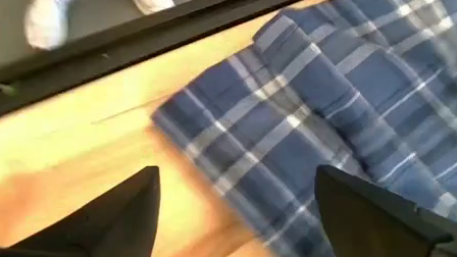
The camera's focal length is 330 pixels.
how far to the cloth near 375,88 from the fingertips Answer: 9.2 cm.
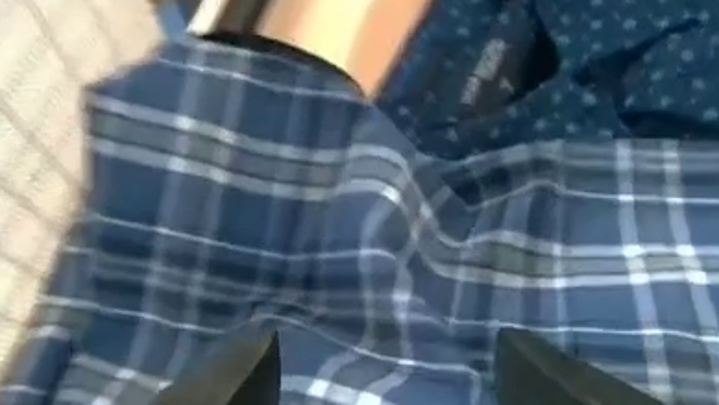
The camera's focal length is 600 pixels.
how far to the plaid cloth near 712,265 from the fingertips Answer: 17.4 cm.
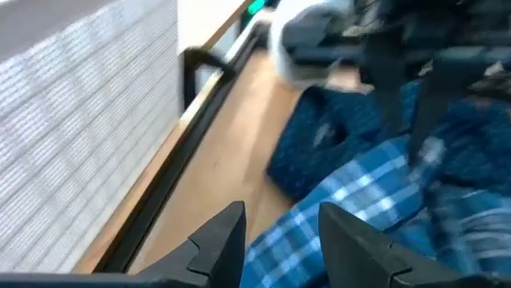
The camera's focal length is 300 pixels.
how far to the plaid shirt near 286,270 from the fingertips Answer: 9.3 cm.
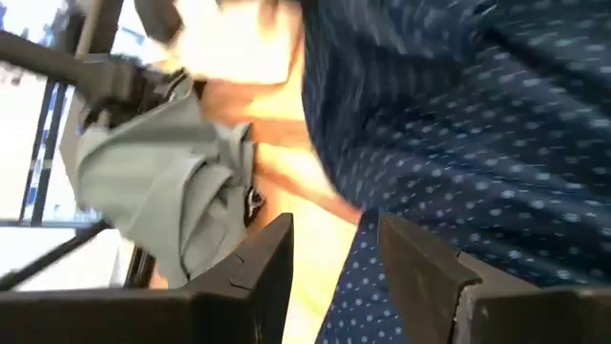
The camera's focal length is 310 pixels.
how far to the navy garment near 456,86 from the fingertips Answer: 18.0 cm.
